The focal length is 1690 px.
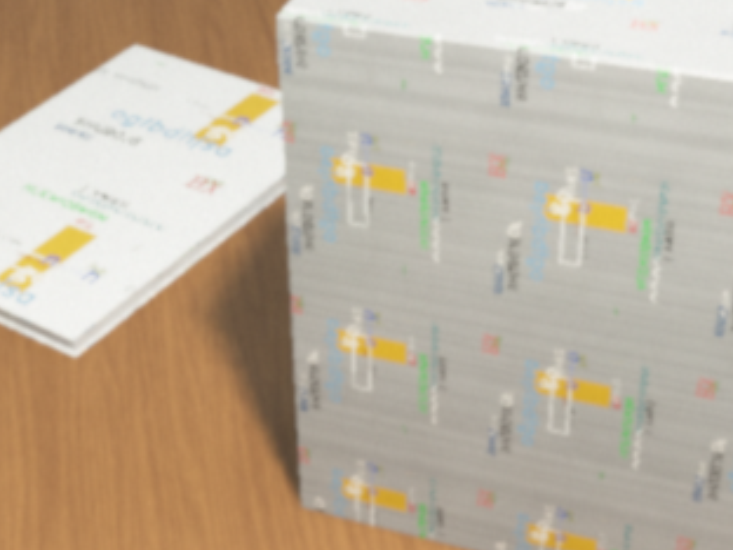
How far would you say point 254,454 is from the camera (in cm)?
67.7

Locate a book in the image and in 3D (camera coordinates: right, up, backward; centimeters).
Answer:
(88, 198), at (-13.5, 3.7, -81.3)

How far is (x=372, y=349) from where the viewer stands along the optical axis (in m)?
0.593

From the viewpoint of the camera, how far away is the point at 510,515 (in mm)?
616

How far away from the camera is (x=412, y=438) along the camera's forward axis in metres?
0.611

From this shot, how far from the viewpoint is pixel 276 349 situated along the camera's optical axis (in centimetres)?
73.2

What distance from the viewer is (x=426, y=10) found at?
20.75 inches

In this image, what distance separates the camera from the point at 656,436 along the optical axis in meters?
0.572

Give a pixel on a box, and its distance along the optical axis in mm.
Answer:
(548,250), 544 mm

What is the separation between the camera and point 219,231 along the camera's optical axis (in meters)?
0.797
